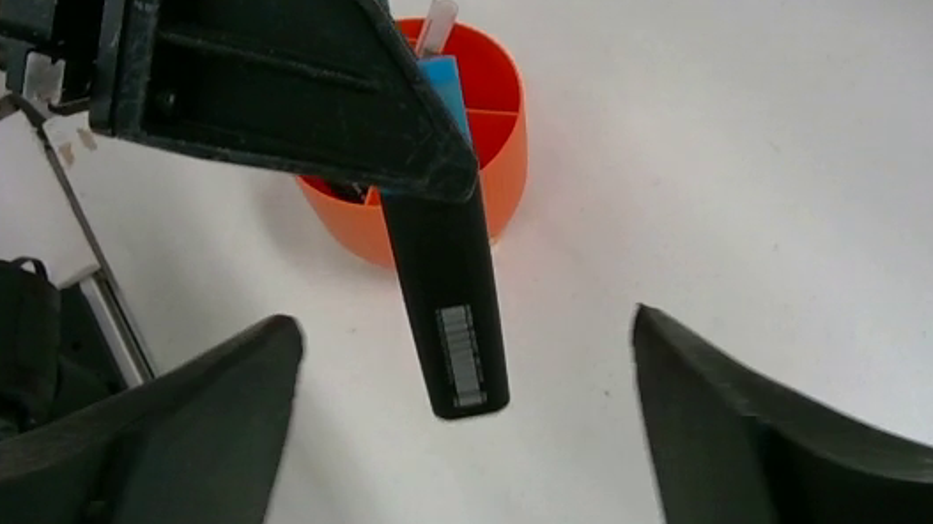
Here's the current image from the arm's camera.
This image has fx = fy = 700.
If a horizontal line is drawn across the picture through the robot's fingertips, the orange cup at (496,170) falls above it.
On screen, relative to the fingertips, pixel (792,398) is lower.
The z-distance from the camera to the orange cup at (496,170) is 39.1 centimeters.
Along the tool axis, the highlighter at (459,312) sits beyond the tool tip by 2.9 centimeters.
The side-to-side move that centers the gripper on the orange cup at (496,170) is 1.0 centimeters right.
